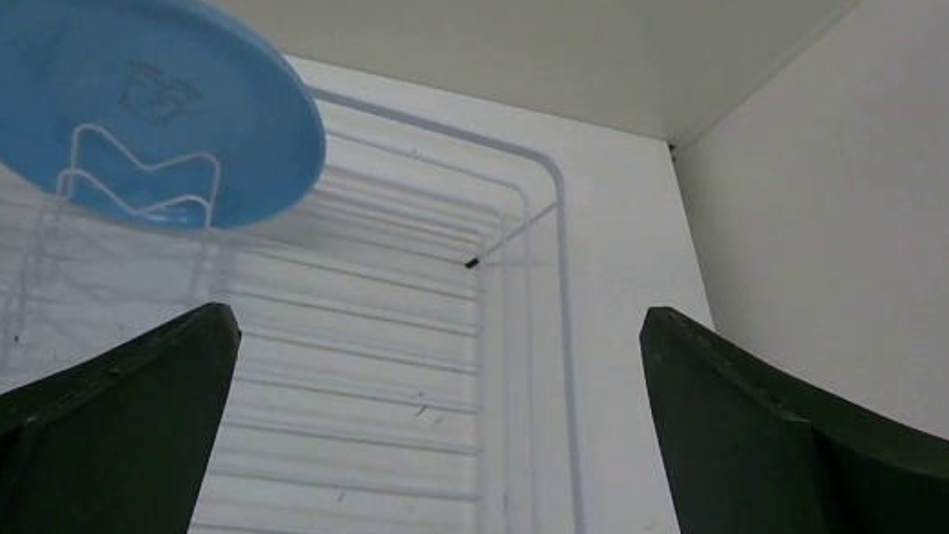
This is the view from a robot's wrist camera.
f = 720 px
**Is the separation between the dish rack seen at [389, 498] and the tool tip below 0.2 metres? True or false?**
false

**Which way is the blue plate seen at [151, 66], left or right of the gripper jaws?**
left

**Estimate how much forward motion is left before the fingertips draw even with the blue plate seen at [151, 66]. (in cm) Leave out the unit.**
21.8

